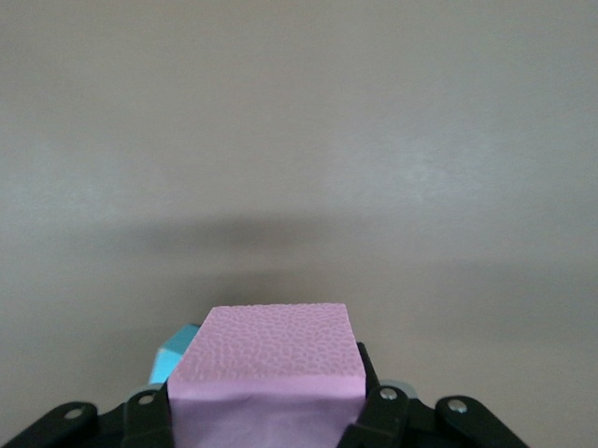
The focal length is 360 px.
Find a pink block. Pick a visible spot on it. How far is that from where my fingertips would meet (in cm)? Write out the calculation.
Where the fingertips would meet: at (277, 357), depth ≈ 16.4 cm
Pink block: at (268, 375), depth ≈ 10.5 cm
Forward = object depth - fingertip depth = 10.5 - 16.4 = -5.9 cm
Right of the fingertips ≈ 0.1 cm
Down from the fingertips ≈ -1.6 cm
Straight-line distance = sqrt(forward^2 + right^2 + down^2) = sqrt((-5.9)^2 + 0.1^2 + (-1.6)^2) = 6.1 cm
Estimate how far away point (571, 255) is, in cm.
31.4
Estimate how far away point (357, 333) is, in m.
0.336
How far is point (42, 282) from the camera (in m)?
0.363
